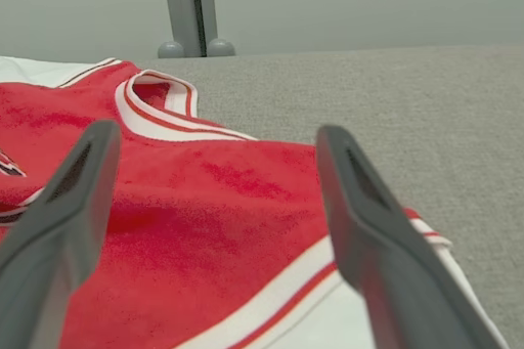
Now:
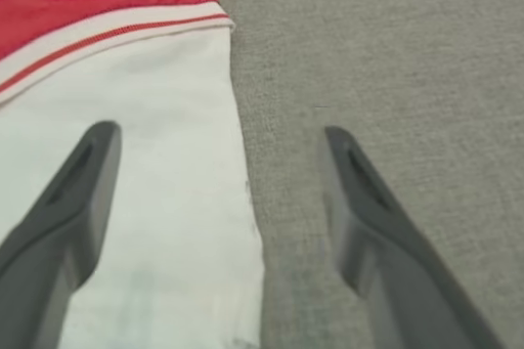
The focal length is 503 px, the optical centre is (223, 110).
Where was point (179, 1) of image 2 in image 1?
hidden
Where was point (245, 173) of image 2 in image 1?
out of view
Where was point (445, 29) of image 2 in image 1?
out of view
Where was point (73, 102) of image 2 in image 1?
[273, 331]
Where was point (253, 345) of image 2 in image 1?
out of view
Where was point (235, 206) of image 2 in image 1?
out of view
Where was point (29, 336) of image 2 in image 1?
on the gripper
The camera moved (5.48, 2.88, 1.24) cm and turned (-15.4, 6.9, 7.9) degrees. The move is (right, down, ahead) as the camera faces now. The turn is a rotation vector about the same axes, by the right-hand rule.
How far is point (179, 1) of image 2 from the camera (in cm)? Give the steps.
Match in image 1: hidden, so can't triangulate
Estimated depth ≈ 20.4 cm
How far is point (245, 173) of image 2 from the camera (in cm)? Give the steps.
Match in image 1: out of view, so can't triangulate
Estimated depth ≈ 16.6 cm
